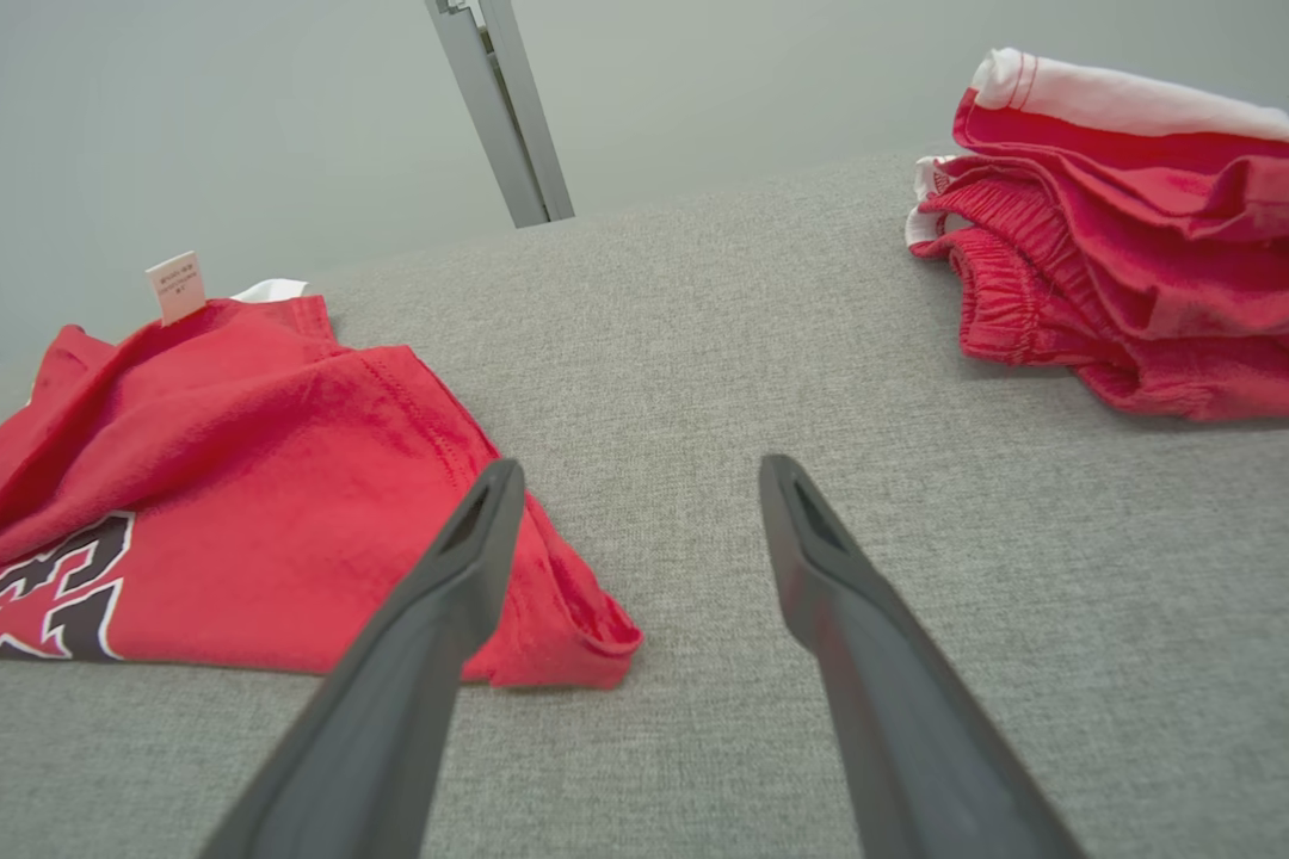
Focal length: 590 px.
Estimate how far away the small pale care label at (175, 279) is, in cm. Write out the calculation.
Actual span ≈ 2.8 cm
Endpoints: (169, 259), (187, 315)
Span in pixels = √((187 − 169)² + (315 − 259)²) = 59 px
Distance = focal length × actual span / span in pixels = 590 × 2.8 / 59 = 28.0 cm
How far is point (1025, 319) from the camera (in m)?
0.18
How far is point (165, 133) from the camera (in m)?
0.67
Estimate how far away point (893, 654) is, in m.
0.07
